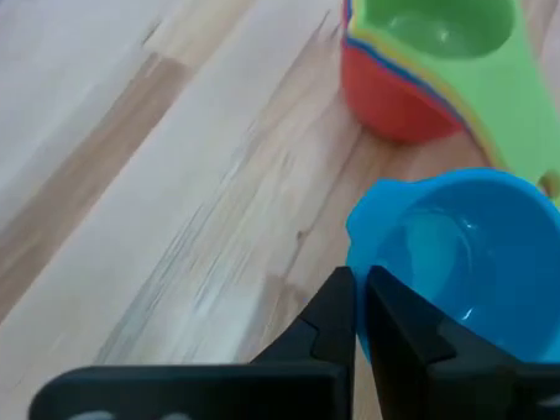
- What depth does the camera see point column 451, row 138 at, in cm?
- 21.6 centimetres
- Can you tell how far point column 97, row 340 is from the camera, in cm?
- 18.2 centimetres
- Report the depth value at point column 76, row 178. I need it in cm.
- 21.2 centimetres
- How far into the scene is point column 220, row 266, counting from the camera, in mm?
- 192 millimetres
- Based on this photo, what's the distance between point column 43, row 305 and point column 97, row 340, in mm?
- 30 millimetres
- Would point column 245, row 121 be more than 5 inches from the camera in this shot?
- yes
